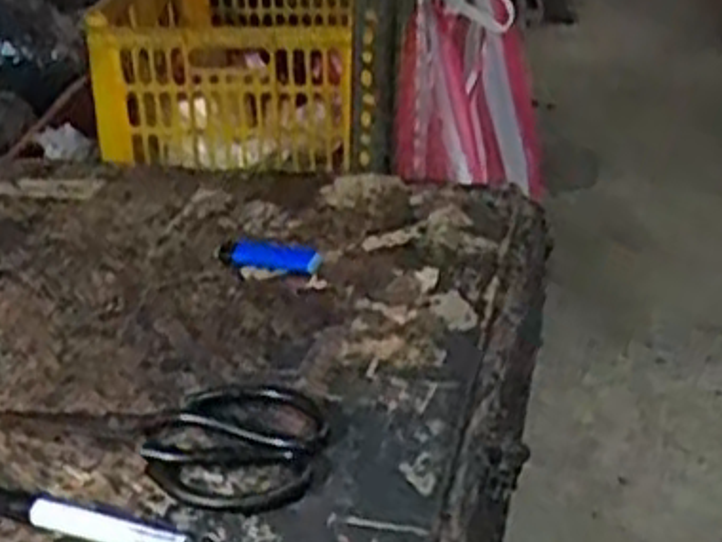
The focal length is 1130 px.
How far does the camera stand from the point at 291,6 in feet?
4.64

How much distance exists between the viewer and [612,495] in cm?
175.8

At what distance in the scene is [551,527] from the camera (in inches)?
66.18

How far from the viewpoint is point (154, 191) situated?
0.98 meters

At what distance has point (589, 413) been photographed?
6.192 feet

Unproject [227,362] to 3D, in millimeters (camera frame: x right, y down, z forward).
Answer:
(-91, 62, 761)

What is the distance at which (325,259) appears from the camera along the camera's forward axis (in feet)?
2.82

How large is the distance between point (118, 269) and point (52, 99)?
0.50 m

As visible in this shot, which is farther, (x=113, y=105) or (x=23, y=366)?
(x=113, y=105)

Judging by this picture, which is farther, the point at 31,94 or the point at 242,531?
the point at 31,94

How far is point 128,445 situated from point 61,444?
0.144 feet

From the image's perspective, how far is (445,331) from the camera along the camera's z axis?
777 millimetres

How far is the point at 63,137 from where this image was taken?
1201mm

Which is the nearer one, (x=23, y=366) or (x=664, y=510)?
(x=23, y=366)

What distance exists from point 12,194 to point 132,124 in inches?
6.79

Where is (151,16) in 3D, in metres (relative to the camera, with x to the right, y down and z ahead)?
(-0.227, -0.275, 1.203)

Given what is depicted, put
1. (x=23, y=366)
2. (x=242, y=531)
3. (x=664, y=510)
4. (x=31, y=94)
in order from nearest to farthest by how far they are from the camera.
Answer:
(x=242, y=531) → (x=23, y=366) → (x=31, y=94) → (x=664, y=510)

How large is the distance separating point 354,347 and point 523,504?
100.8 cm

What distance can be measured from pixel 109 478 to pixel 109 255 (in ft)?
0.85

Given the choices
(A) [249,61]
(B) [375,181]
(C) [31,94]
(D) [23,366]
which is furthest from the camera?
(C) [31,94]

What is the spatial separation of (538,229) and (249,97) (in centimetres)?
33.3

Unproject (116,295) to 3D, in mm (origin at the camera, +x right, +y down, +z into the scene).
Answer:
(-183, 19, 842)

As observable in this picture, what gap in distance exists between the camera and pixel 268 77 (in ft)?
3.58
